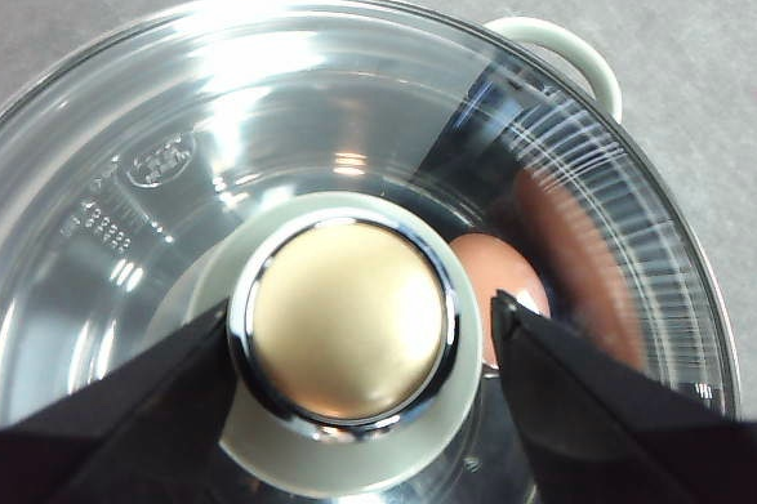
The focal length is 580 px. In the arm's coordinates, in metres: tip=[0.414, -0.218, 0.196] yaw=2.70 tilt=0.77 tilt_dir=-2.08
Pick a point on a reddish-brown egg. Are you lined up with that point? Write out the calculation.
Reddish-brown egg: at (503, 273)
Spot straight below the gripper: (367, 313)
Offset right in the image: about 0.063 m
Offset up in the image: about 0.039 m
Image right, in the arm's axes = (cos(yaw), sin(yaw)) = (cos(2.70), sin(2.70)) = (-0.904, 0.427)
Image up, in the arm's axes = (-sin(yaw), cos(yaw)) = (-0.427, -0.904)
Move = offset right * image right + offset up * image up = 0.063 * (-0.904, 0.427) + 0.039 * (-0.427, -0.904) = (-0.074, -0.008) m
Target = tip + move = (0.414, -0.218) + (-0.074, -0.008) = (0.340, -0.226) m
Length of the move = sqrt((-0.074)^2 + (-0.008)^2) = 0.074 m
Lined up (within 0.02 m)? 0.074 >= 0.02, so no
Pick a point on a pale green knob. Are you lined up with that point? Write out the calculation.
Pale green knob: at (348, 317)
Spot straight below the gripper: (367, 313)
Offset right in the image: about -0.005 m
Offset up in the image: about -0.004 m
Image right, in the arm's axes = (cos(yaw), sin(yaw)) = (cos(2.70), sin(2.70)) = (-0.904, 0.427)
Image up, in the arm's axes = (-sin(yaw), cos(yaw)) = (-0.427, -0.904)
Move = offset right * image right + offset up * image up = -0.005 * (-0.904, 0.427) + (-0.004) * (-0.427, -0.904) = (0.006, 0.001) m
Target = tip + move = (0.414, -0.218) + (0.006, 0.001) = (0.420, -0.217) m
Length of the move = sqrt(0.006^2 + 0.001^2) = 0.006 m
Lined up (within 0.02 m)? 0.006 < 0.02, so yes
